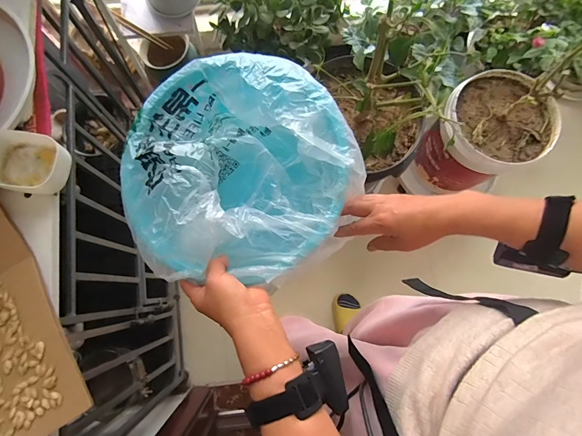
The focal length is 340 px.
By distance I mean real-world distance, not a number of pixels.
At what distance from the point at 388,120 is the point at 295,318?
0.631m

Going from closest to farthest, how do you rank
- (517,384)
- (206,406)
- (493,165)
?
1. (517,384)
2. (493,165)
3. (206,406)

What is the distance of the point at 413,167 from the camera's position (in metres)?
1.245

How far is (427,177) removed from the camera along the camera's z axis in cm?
123.5

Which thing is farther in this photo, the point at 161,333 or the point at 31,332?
the point at 161,333

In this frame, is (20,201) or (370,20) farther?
(370,20)

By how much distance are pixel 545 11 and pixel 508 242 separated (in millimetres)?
1083

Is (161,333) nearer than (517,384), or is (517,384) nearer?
(517,384)

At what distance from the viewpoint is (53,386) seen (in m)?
0.367

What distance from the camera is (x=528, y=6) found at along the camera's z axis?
111.3cm

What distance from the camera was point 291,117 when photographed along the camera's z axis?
0.401 m

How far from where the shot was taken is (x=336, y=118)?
40.6 centimetres

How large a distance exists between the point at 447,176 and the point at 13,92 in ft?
3.760

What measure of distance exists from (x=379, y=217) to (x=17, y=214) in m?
0.480

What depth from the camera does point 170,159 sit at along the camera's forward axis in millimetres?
390

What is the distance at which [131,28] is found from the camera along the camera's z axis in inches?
33.79

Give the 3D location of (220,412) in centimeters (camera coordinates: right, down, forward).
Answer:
(-24.7, 67.2, 115.1)

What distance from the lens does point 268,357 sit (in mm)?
346

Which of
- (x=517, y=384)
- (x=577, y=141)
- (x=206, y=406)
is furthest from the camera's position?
(x=577, y=141)

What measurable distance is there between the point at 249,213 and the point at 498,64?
1.163m

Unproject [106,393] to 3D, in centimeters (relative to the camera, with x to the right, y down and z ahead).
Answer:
(-49.0, 46.4, 85.5)

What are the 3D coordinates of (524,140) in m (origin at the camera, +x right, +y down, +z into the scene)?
(0.649, -0.217, 1.005)

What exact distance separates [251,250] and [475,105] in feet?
2.973
